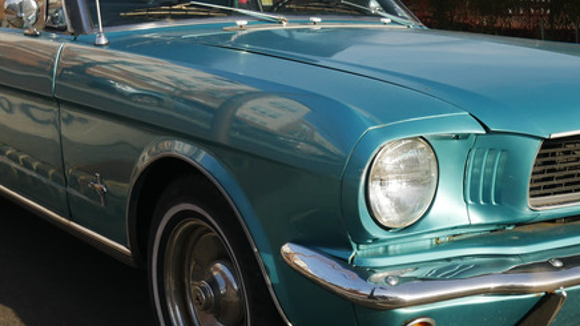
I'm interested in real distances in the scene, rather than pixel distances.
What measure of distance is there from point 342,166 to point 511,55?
121 centimetres

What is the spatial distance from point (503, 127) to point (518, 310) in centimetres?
48

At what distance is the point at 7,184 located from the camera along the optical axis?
4.10 metres

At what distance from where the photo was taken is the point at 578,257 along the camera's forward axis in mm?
2424

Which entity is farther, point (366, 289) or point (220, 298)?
point (220, 298)

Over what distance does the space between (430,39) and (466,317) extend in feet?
5.31

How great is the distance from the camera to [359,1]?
4.28 m

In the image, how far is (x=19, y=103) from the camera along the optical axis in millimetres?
3815

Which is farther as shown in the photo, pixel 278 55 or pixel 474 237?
pixel 278 55

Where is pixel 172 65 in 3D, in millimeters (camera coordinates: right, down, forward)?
(-389, -321, 2986)

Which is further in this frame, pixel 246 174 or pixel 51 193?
pixel 51 193

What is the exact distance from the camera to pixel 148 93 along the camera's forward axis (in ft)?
9.75

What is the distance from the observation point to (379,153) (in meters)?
2.28

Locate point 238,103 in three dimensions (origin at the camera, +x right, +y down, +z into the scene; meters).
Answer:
(-0.15, -0.17, 2.62)

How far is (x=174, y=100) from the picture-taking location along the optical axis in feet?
9.32

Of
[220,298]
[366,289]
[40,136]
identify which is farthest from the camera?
[40,136]

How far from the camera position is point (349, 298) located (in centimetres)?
222

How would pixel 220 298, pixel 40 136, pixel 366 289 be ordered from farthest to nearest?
pixel 40 136 > pixel 220 298 > pixel 366 289

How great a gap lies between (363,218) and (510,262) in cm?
41

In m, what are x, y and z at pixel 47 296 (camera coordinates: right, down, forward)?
(-1.05, 0.58, 3.98)

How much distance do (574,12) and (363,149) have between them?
12.9 m

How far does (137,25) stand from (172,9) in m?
0.22

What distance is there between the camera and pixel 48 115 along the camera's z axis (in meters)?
3.58
